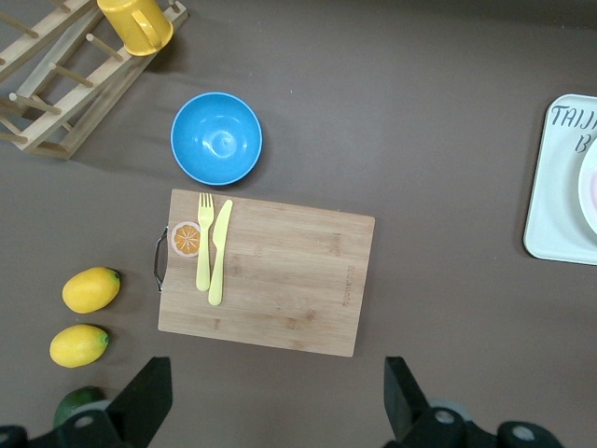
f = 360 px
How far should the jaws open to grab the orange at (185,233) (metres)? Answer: I'd say 0.05 metres.
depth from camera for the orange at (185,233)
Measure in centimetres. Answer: The depth is 58 centimetres.
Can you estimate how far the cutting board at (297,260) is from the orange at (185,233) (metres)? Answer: Somewhere around 0.19 metres.
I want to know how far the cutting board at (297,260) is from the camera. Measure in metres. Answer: Depth: 0.59 metres.
